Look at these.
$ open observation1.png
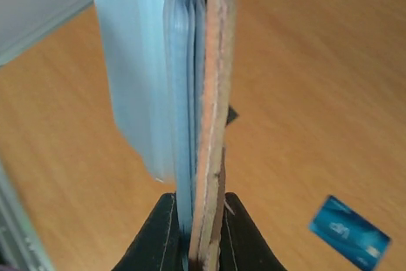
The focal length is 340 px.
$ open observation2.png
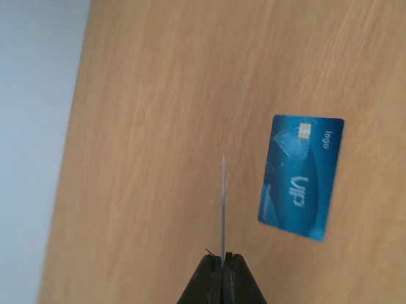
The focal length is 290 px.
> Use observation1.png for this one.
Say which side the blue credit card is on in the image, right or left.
right
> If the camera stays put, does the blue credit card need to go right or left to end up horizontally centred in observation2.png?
left
